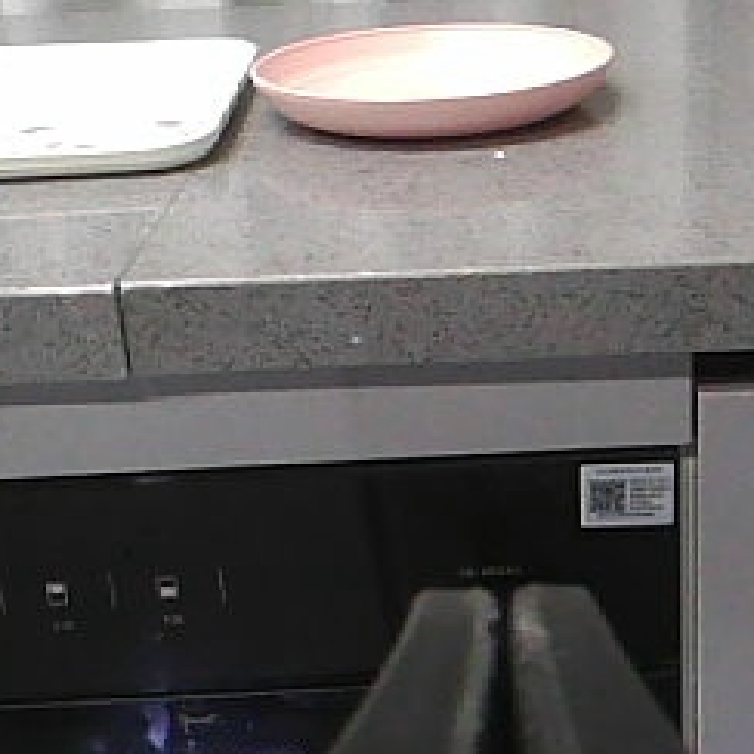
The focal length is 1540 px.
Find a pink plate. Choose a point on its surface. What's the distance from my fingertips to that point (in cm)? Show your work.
Where the fingertips would meet: pixel (509, 703), depth: about 12.0 cm
Pink plate: pixel (434, 60), depth: about 89.9 cm
Ahead = object depth - fingertip depth = 89.9 - 12.0 = 77.9 cm
Right of the fingertips: about -4.4 cm
Down from the fingertips: about -18.2 cm
Distance = sqrt(ahead^2 + right^2 + down^2) = sqrt(77.9^2 + (-4.4)^2 + (-18.2)^2) = 80.1 cm
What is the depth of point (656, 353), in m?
0.609
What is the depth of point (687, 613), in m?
0.665
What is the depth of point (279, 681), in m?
0.676
